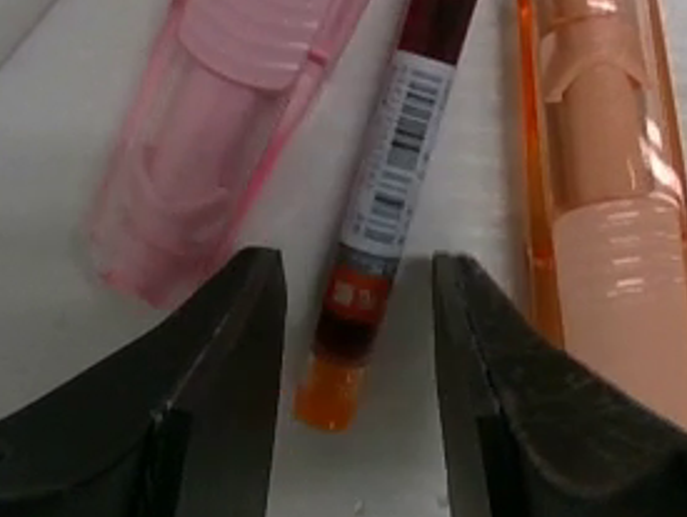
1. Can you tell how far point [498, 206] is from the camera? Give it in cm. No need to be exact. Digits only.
15
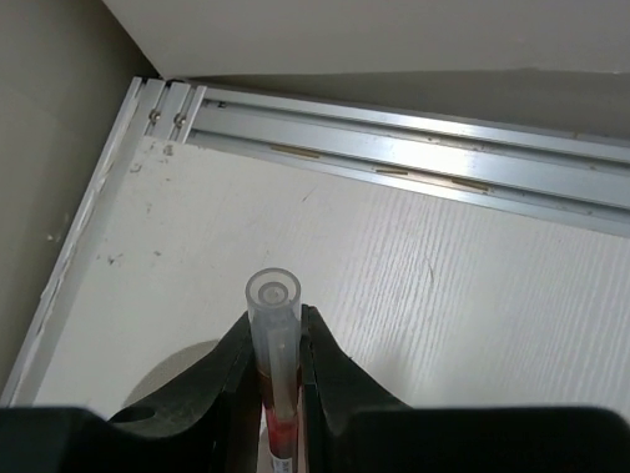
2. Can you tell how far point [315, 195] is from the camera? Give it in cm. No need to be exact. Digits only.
36
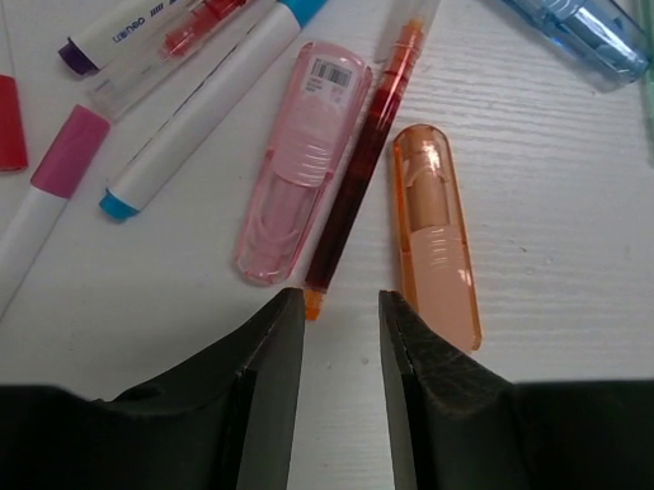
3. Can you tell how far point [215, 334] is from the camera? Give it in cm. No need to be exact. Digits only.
18
